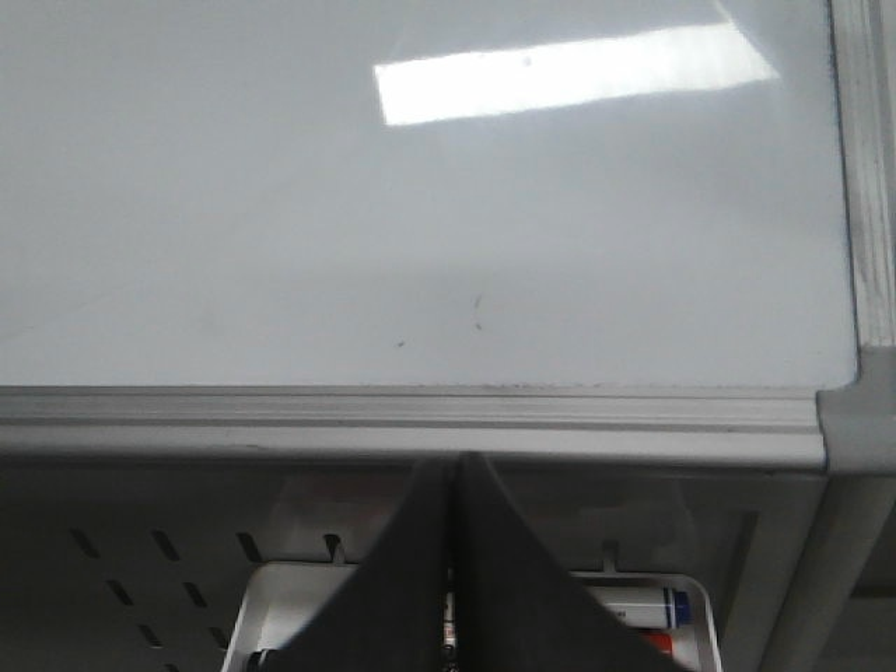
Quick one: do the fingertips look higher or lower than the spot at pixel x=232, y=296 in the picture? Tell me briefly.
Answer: The fingertips are lower in the picture.
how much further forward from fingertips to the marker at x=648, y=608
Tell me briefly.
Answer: 5.3 inches more.
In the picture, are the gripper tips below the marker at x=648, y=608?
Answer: No.
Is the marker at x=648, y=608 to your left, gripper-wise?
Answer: no
